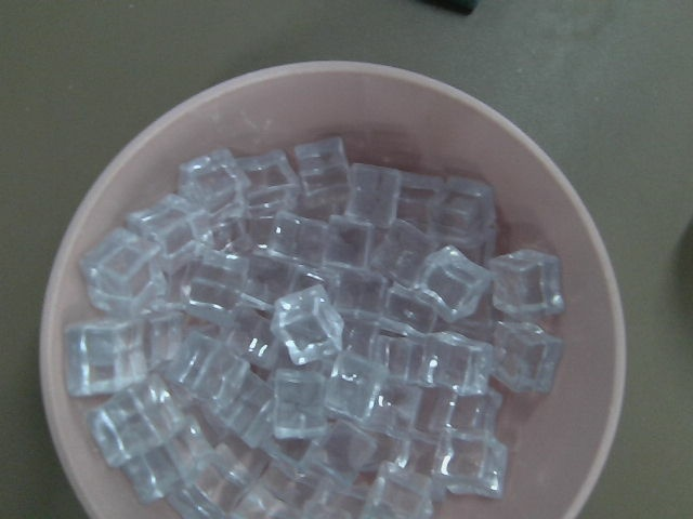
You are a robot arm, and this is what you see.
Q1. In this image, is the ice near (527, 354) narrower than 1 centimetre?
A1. no

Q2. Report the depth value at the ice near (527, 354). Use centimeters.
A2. 20.6 centimetres from the camera.

